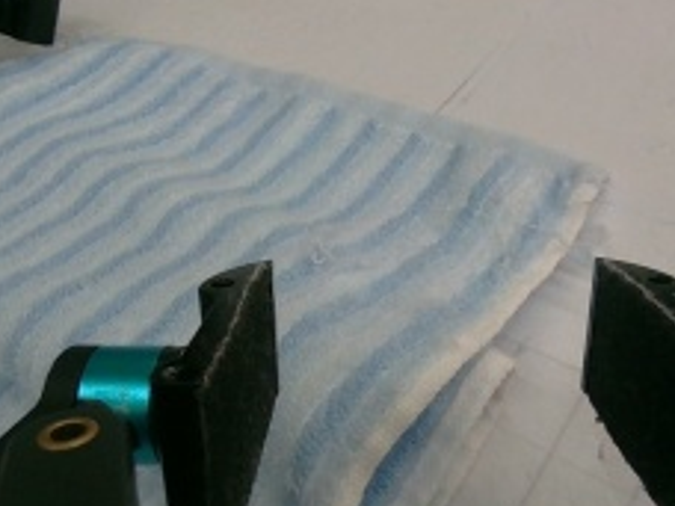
<question>The spot at pixel (498, 498) is how far from the camera? Tell me briefly.</question>
<answer>About 0.141 m from the camera.</answer>
<question>Is the spot at pixel (368, 359) farther from the camera than the spot at pixel (620, 42)? Write 1 for yes and 0 for no.</question>
<answer>0</answer>
<question>Which is the closer of the two, the spot at pixel (102, 223) or the spot at pixel (412, 436)? Tell me briefly.</question>
<answer>The spot at pixel (412, 436), I think.</answer>
<question>From where the camera sits, does the spot at pixel (193, 196) lie nearer than the spot at pixel (285, 504)? Write 1 for yes and 0 for no.</question>
<answer>0</answer>
<question>The spot at pixel (193, 196) from the spot at pixel (102, 223), distance? Answer in a sentence.</question>
<answer>I'd say 0.033 m.</answer>
